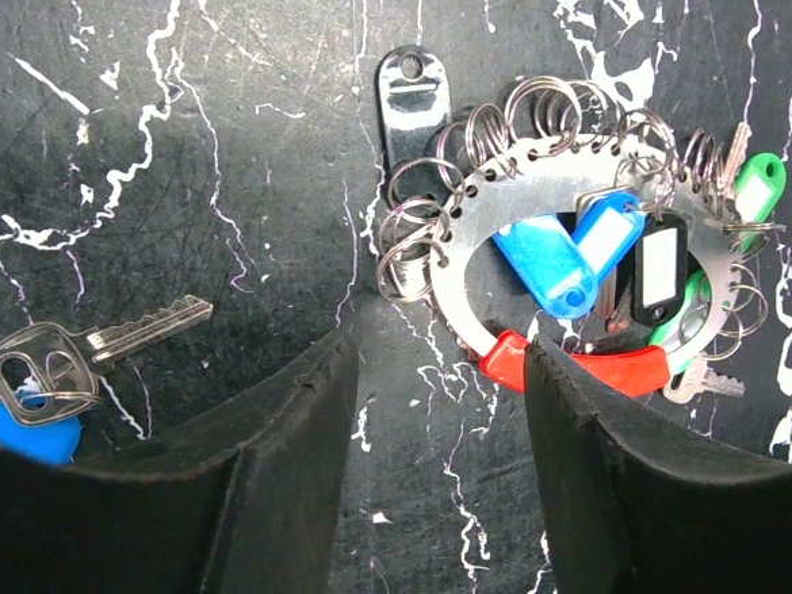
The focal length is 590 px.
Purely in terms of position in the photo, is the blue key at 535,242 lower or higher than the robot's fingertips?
Higher

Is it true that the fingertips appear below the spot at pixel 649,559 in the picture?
No

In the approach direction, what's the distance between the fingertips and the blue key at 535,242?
Roughly 4.8 centimeters

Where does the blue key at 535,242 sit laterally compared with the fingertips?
3.1 centimeters to the right

